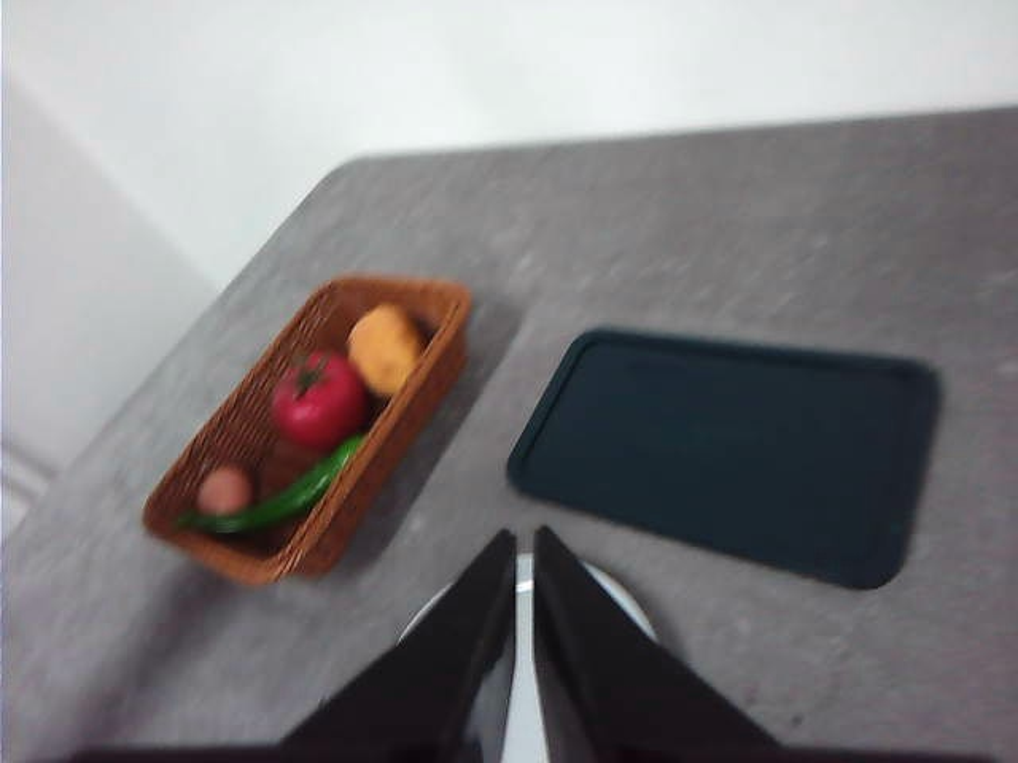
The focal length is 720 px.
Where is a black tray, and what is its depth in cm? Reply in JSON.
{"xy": [780, 457], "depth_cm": 46.4}
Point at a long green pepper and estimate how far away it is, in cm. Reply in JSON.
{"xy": [309, 488], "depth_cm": 57.0}
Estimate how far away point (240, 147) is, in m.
1.113
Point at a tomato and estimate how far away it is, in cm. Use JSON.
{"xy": [320, 398], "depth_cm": 60.2}
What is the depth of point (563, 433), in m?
0.548
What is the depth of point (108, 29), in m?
1.008
